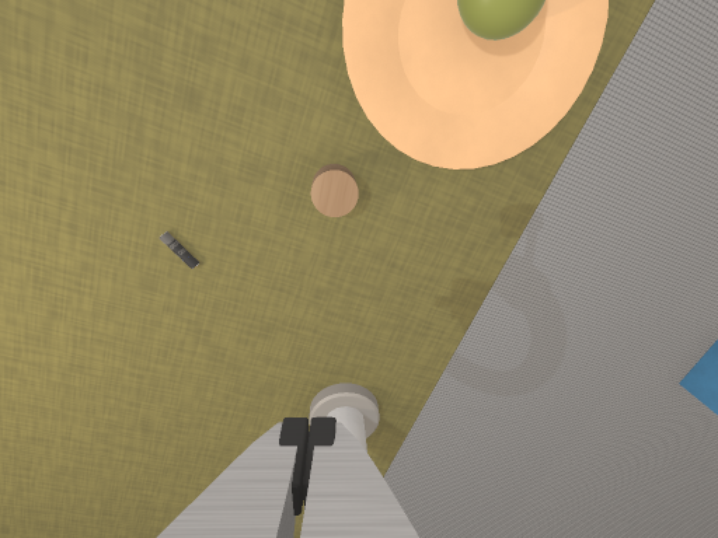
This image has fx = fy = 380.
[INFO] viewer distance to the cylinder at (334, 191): 34.4 cm.
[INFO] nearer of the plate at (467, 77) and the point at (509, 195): The plate at (467, 77).
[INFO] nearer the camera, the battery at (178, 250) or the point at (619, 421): The battery at (178, 250).
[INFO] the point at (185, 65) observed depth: 32.5 cm.
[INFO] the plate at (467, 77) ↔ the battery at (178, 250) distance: 32.3 cm.
